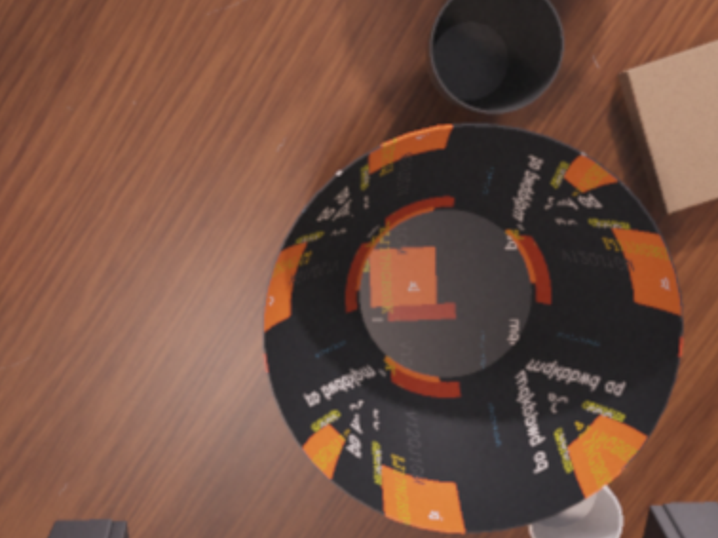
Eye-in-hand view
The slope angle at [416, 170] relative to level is 62°.
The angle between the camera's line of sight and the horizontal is 81°.
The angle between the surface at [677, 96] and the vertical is 90°.
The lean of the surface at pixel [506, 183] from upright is 30°.
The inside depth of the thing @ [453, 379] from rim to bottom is 0.112 metres.
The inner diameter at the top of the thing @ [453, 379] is 0.222 metres.
